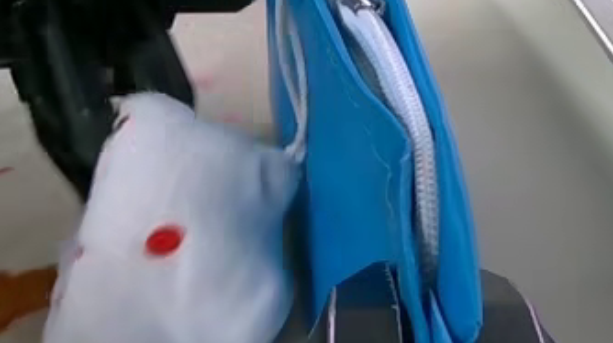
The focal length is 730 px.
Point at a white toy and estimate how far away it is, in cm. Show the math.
Position in the image: (177, 285)
Edges: (62, 260), (274, 338)
Apparent span = sqrt((274 - 62)^2 + (338 - 260)^2) = 226 px
True span: about 4.7 cm
Depth = focal length * true span / apparent span = 730 * 4.7 / 226 = 15.2 cm
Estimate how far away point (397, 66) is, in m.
0.097
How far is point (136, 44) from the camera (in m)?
0.192
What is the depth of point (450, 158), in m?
0.083
